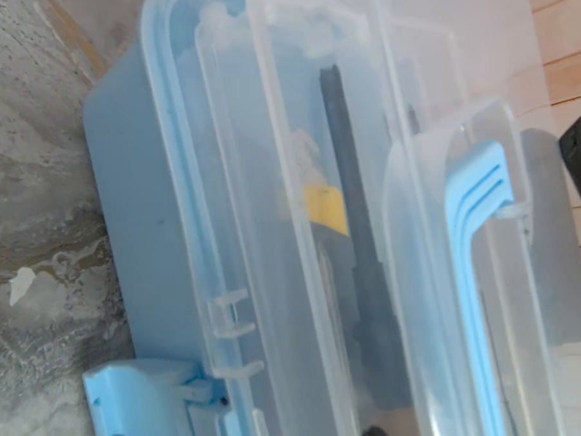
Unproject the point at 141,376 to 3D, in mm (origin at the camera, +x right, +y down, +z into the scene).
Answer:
(-50, 49, 140)

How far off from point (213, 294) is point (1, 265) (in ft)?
0.278

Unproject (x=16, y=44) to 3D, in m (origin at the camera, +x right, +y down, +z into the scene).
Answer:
(-0.105, -0.062, 0.154)

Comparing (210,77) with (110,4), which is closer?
(210,77)

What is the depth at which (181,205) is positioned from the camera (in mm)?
115

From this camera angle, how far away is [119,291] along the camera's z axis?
174mm

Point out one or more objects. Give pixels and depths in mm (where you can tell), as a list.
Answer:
- light-blue latch (140, 413): 144 mm
- dark shaft (348, 184)
- light-blue handle (465, 246)

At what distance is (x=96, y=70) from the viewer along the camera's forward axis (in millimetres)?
177

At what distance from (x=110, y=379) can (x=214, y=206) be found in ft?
0.266

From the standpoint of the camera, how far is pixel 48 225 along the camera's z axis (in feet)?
0.512

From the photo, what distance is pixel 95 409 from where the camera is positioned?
0.498 feet

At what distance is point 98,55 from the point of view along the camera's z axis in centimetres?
17.8

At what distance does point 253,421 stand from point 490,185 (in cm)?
9.2

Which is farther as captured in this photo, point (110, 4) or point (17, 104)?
point (110, 4)

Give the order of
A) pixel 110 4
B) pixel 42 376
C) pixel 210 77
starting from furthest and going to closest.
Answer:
1. pixel 110 4
2. pixel 42 376
3. pixel 210 77

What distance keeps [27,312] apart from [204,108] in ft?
0.325

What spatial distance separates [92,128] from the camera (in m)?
0.160

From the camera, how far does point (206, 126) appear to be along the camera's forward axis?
113 mm
